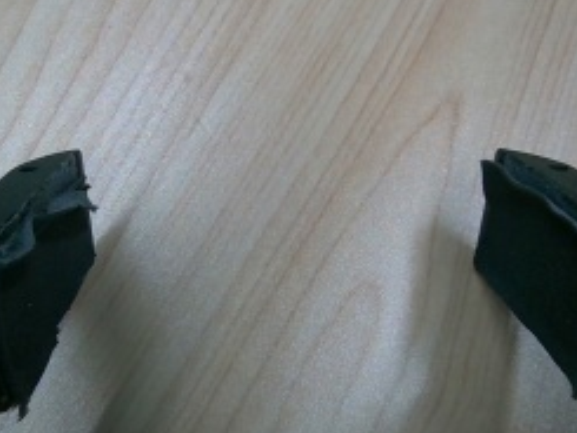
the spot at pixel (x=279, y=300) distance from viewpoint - 10 centimetres
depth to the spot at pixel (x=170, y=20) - 12 centimetres
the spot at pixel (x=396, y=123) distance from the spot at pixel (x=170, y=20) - 6 centimetres
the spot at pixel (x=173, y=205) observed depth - 10 centimetres
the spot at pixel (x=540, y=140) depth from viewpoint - 12 centimetres
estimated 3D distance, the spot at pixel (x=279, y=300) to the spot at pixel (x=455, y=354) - 3 centimetres
